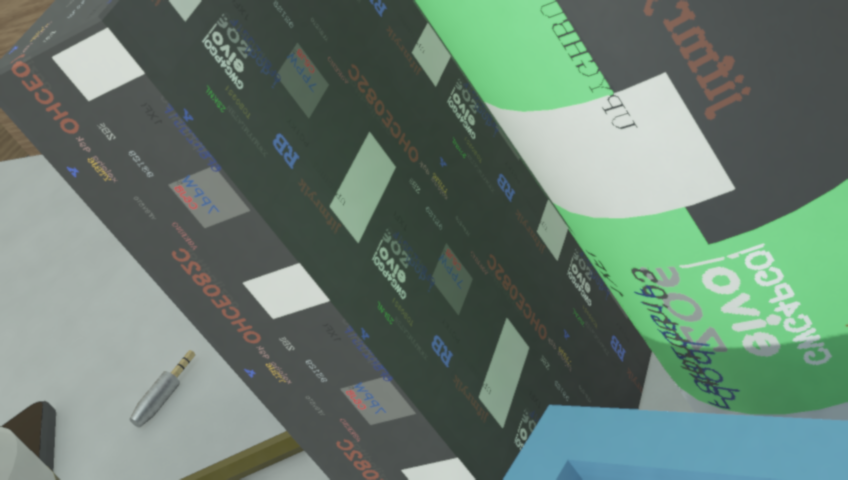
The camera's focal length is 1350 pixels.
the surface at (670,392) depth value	36.3 centimeters.
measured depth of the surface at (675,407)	35.7 centimeters.
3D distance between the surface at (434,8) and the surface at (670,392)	15.8 centimeters.
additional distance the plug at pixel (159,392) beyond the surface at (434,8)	28.6 centimeters.
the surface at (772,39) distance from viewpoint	22.6 centimeters.
